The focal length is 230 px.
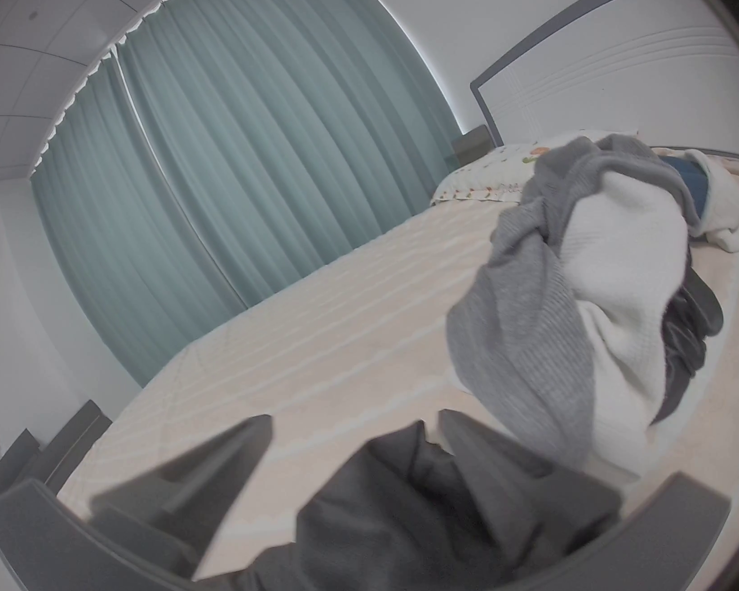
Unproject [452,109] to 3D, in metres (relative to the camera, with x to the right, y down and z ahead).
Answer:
(0.505, -1.082, 1.117)

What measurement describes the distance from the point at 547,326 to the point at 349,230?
1312 millimetres

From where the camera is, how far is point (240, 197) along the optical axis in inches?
46.78

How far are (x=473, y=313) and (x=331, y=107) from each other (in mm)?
1427

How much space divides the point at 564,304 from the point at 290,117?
148.7cm

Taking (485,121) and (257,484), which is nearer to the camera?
(257,484)

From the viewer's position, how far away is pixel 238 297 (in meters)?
1.387

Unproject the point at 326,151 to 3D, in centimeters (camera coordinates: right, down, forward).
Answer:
(-22.9, -80.9, 116.5)

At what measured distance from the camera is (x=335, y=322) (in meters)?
0.425

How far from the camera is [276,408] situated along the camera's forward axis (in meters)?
0.269

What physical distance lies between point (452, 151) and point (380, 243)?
3.054 ft

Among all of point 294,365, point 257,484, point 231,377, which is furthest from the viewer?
point 231,377

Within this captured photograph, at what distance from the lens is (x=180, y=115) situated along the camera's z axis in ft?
3.057

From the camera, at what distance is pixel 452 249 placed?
1.512ft

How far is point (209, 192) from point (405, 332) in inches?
58.14

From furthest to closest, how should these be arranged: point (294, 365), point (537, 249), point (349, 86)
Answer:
point (349, 86) → point (294, 365) → point (537, 249)

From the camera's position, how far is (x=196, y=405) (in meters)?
0.375

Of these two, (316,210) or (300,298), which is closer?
(300,298)

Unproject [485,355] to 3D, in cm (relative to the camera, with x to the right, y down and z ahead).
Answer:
(7.9, 4.0, 14.7)

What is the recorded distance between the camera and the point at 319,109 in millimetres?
1073

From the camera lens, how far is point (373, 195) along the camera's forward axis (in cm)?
128.7

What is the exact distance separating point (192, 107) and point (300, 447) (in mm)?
1795

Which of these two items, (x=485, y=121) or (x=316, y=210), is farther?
(x=316, y=210)
